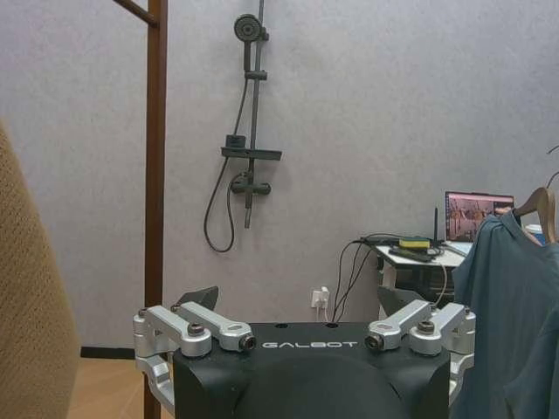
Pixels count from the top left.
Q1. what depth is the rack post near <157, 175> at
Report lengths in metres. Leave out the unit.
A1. 0.93

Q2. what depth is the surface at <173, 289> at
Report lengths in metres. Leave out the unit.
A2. 1.77

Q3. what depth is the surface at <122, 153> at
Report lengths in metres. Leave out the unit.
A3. 1.68

